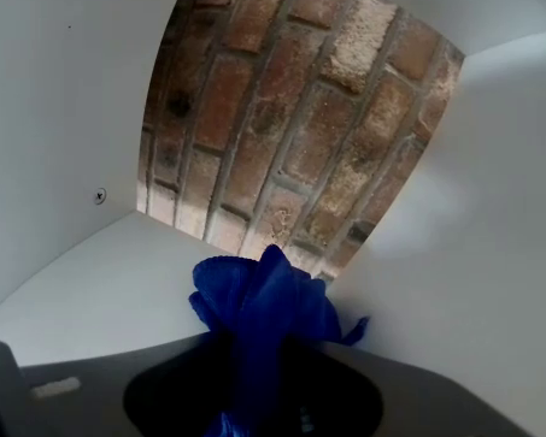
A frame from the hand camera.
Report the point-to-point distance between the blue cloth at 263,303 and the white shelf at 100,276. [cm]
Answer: 12.3
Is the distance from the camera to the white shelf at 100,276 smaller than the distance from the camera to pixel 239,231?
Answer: yes
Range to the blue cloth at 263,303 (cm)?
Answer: 9.4
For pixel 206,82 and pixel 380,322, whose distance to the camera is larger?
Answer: pixel 206,82
